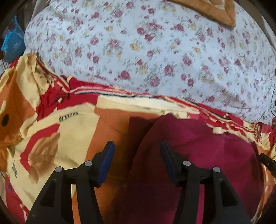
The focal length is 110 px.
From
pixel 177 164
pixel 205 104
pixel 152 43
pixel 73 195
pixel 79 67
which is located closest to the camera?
pixel 177 164

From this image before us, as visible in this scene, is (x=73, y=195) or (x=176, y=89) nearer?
(x=73, y=195)

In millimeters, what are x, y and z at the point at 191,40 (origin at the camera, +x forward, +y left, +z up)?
(219, -153, 214)

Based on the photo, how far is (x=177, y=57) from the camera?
0.765 ft

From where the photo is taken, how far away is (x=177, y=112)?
25.2cm

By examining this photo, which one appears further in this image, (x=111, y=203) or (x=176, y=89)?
(x=176, y=89)

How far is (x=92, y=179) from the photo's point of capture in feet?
0.197

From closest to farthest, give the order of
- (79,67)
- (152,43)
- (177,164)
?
1. (177,164)
2. (152,43)
3. (79,67)

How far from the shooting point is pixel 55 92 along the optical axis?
23.4 centimetres

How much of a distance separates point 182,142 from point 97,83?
0.864ft

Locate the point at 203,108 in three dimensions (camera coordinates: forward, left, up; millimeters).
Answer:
(271, -196, 20)

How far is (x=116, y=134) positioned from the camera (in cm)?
18.8

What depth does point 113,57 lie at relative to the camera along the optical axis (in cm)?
24.2

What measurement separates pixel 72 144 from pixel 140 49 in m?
0.262

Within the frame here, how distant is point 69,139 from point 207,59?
1.285 feet

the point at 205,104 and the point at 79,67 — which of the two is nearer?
the point at 79,67

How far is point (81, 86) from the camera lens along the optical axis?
27.0 centimetres

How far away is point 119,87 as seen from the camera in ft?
0.917

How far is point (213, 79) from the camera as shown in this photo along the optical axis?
0.236m

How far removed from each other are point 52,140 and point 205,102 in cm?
40.2

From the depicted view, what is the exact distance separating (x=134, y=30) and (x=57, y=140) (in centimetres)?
31.4

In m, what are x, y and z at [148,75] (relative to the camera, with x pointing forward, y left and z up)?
(0.256, -0.026, 0.102)

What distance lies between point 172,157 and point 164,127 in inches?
2.70
